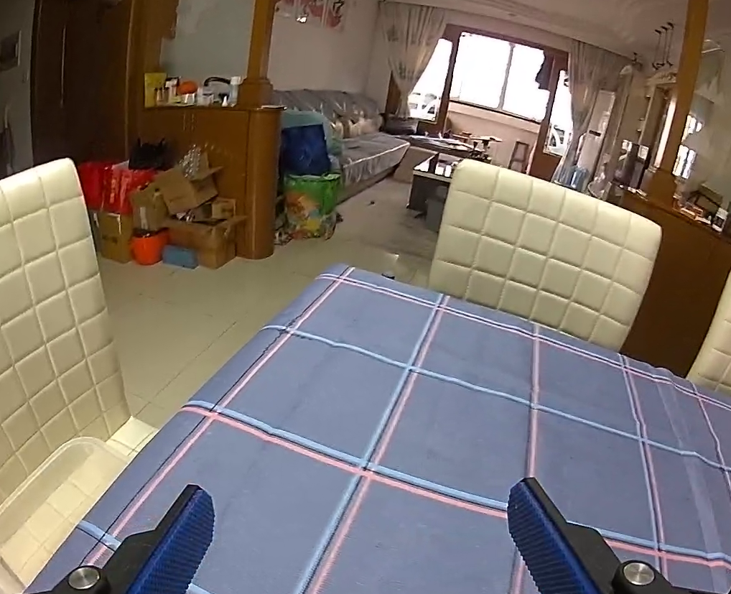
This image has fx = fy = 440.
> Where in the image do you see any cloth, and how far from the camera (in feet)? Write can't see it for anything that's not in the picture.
(x=432, y=419), 1.5 feet
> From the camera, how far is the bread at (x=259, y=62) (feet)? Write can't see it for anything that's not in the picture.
can't see it
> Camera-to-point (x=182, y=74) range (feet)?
It's roughly 7.6 feet from the lens.
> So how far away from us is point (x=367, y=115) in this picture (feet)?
Approximately 17.6 feet.
